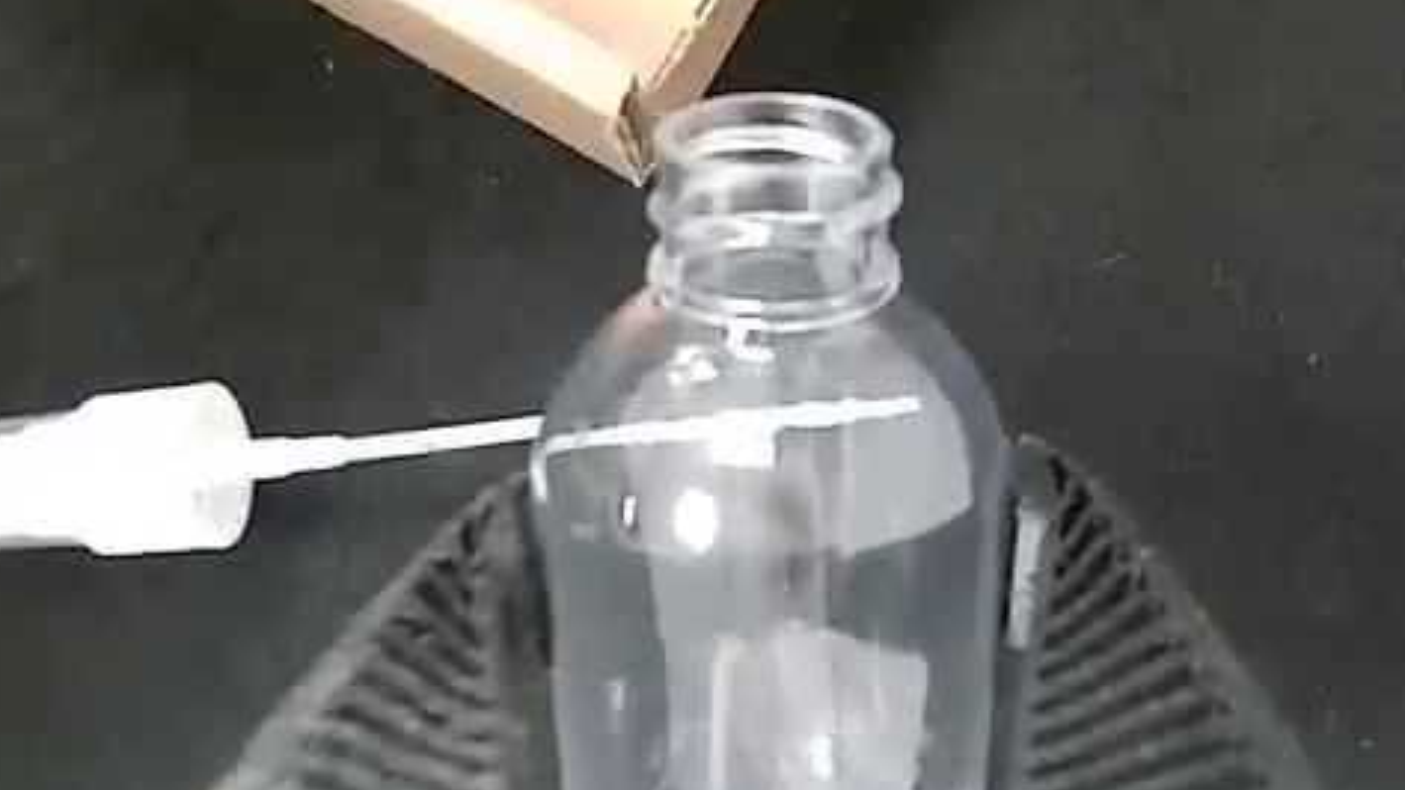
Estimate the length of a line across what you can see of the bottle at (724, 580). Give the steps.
Actual size: about 4.2 cm
Endpoints: (548, 580), (1002, 580)
Size in pixels = 1002 - 548 = 454 px
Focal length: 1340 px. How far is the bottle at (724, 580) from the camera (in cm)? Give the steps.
Distance = focal length * actual size / size in pixels = 1340 * 4.2 / 454 = 12.4 cm
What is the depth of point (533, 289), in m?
0.201
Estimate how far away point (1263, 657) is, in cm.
20.4
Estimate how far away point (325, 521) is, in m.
0.198
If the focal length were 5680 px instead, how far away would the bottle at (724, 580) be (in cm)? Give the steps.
Distance = focal length * actual size / size in pixels = 5680 * 4.2 / 454 = 52.5 cm
